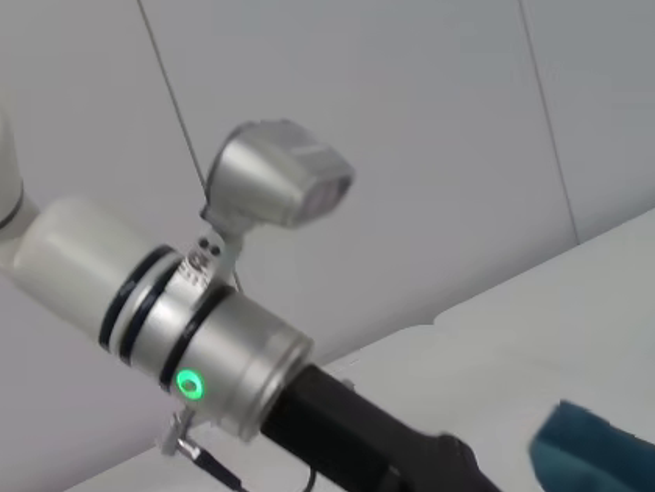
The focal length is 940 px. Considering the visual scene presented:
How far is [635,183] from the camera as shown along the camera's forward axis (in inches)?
42.69

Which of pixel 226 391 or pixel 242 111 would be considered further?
pixel 242 111

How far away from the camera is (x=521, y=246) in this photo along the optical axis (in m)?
1.040

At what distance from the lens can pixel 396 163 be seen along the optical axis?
96.2cm

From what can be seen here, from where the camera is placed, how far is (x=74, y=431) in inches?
34.08

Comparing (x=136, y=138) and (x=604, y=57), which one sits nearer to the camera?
(x=136, y=138)

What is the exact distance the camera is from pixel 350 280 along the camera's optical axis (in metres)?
0.961

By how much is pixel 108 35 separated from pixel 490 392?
1.469ft

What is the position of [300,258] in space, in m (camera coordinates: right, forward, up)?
(-0.027, 0.936, -0.012)

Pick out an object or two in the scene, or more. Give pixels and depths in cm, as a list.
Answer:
- pale wall (385,42): 93.3 cm

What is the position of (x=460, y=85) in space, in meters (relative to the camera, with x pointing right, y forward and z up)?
(0.135, 0.975, 0.163)

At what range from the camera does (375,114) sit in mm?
943

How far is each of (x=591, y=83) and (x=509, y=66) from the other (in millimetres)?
103

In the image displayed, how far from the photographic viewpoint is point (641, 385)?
0.708 m

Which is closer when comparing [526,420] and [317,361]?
[526,420]

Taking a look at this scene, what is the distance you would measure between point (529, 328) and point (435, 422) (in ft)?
0.543

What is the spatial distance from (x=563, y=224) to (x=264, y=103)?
374 millimetres

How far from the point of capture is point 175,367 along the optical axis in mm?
448
